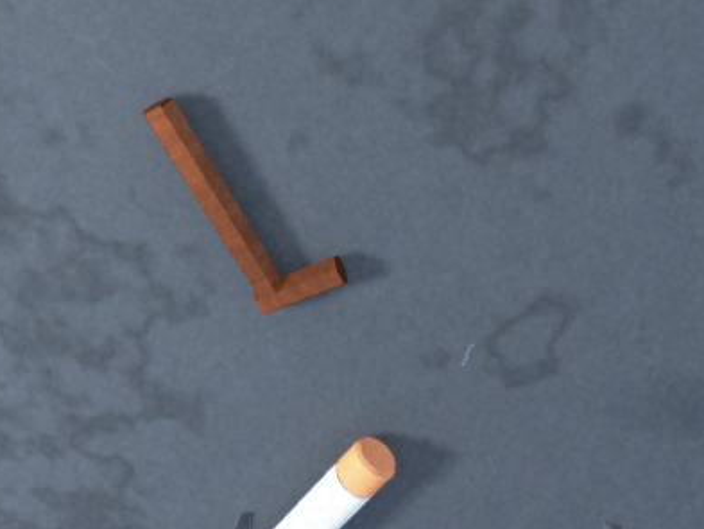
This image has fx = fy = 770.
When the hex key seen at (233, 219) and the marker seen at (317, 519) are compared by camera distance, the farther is the marker.
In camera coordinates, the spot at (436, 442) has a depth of 21 centimeters.
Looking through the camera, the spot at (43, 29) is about 16 centimeters away.
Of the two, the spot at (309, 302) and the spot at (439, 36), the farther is the spot at (309, 302).
